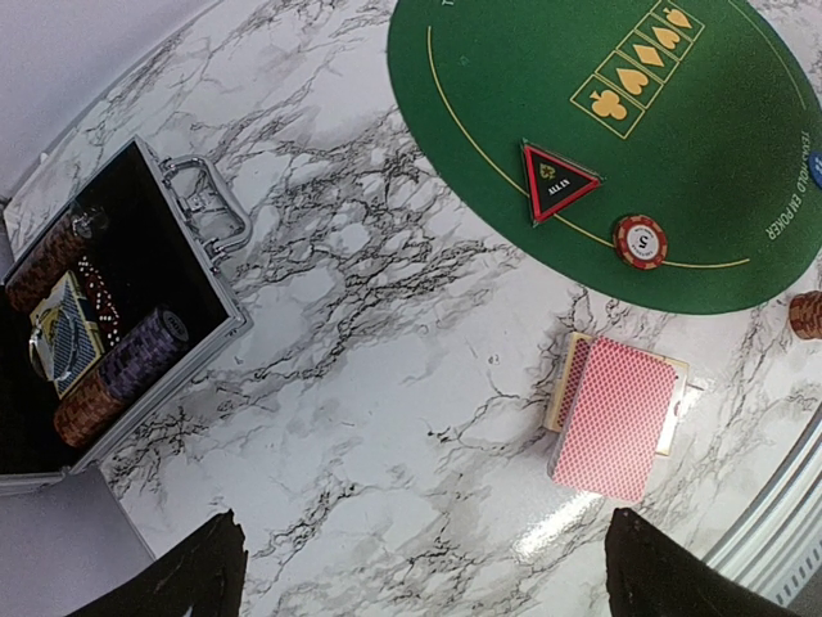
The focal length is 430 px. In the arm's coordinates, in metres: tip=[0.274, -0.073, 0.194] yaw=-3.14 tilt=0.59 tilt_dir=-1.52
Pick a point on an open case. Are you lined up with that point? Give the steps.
Open case: pixel (141, 224)
Going straight down, the gripper lands at: (433, 443)
Offset right in the image ≈ -0.230 m
Offset up in the image ≈ 0.163 m
Image right, in the arm's axes = (cos(yaw), sin(yaw)) = (cos(-3.14), sin(-3.14)) = (-1.000, -0.002)
Image up, in the arm's axes = (-sin(yaw), cos(yaw)) = (0.002, -1.000)
Move = offset right × image right + offset up × image up = -0.230 × (-1.000, -0.002) + 0.163 × (0.002, -1.000) = (0.230, -0.163) m
Goal = tip + move = (0.274, -0.073) + (0.230, -0.163) = (0.504, -0.236) m
Length of the move = √(0.230² + (-0.163)²) = 0.282 m
Lined up (within 0.02 m)? 0.282 ≥ 0.02, so no
